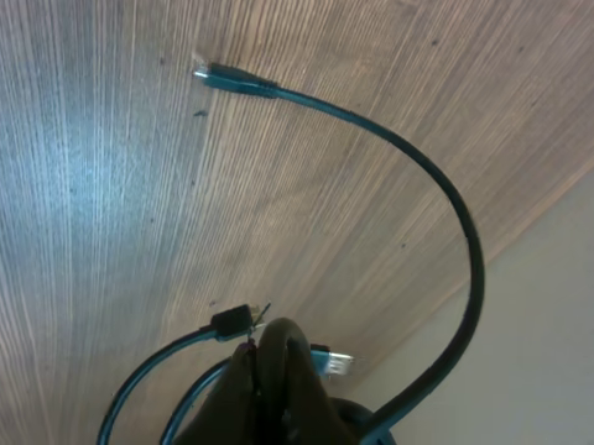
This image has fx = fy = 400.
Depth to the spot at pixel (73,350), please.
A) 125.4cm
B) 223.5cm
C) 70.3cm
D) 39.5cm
D
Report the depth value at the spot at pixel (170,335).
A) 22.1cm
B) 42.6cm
B
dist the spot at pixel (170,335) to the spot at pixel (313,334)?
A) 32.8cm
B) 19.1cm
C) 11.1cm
B
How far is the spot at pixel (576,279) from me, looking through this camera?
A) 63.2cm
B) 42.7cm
B
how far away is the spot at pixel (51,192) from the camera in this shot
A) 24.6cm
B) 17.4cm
A
